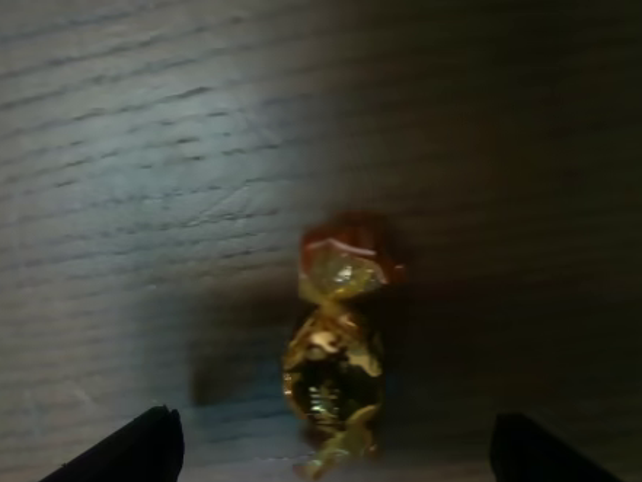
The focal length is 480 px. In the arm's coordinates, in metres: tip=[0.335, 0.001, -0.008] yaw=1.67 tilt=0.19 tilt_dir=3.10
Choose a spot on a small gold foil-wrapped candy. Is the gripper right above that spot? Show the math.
Small gold foil-wrapped candy: pixel (334, 350)
Spot straight below the gripper: (344, 412)
Gap right in the picture ≈ -0.002 m
Gap up in the picture ≈ 0.015 m
Picture right, in the arm's axes = (cos(yaw), sin(yaw)) = (cos(1.67), sin(1.67)) = (-0.099, 0.995)
Picture up, in the arm's axes = (-sin(yaw), cos(yaw)) = (-0.995, -0.099)
Move = gap right × picture right + gap up × picture up = -0.002 × (-0.099, 0.995) + 0.015 × (-0.995, -0.099) = (-0.015, -0.003) m
New position = tip + move = (0.335, 0.001) + (-0.015, -0.003) = (0.320, -0.002) m
Distance to move = √((-0.015)² + (-0.003)²) = 0.015 m
Lined up (within 0.02 m)? 0.015 < 0.02, so yes
